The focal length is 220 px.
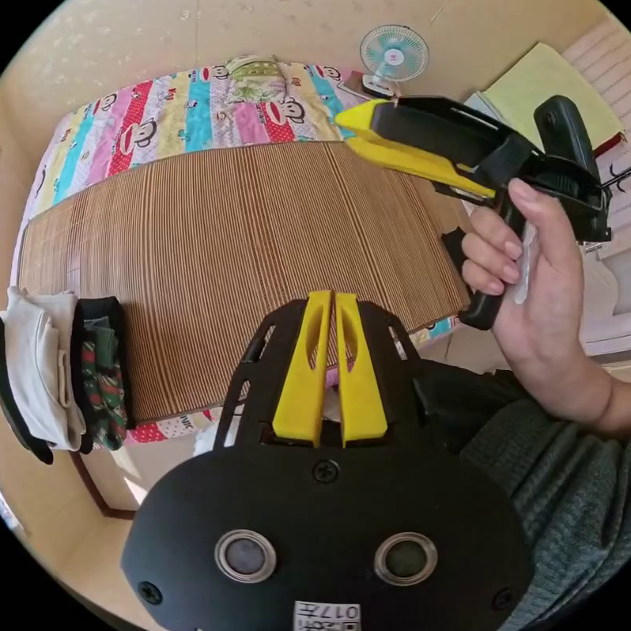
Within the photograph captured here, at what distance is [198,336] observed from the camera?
1.873 ft

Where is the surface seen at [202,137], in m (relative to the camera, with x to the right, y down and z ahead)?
(-0.469, -0.685, 0.644)

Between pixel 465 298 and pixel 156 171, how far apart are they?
1311mm

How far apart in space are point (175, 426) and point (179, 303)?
34.5 centimetres

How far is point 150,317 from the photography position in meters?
0.540

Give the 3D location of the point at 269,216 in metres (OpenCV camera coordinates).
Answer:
(-0.152, -0.313, 0.664)

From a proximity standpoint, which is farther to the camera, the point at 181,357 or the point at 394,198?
the point at 394,198

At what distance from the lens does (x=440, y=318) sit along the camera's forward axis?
0.762 metres

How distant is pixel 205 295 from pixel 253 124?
0.749m

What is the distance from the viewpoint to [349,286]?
0.685 meters

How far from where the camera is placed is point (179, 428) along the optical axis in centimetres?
52.1

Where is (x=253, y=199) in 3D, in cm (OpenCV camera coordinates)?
(-21.0, -37.4, 65.9)

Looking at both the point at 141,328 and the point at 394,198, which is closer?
the point at 141,328

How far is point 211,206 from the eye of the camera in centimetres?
62.3

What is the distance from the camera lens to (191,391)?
1.796 ft

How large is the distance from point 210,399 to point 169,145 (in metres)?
0.916

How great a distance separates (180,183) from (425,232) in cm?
94.8

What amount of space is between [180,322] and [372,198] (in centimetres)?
77.9

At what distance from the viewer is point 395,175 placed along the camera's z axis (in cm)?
81.4

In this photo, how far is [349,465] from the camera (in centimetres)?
5.1
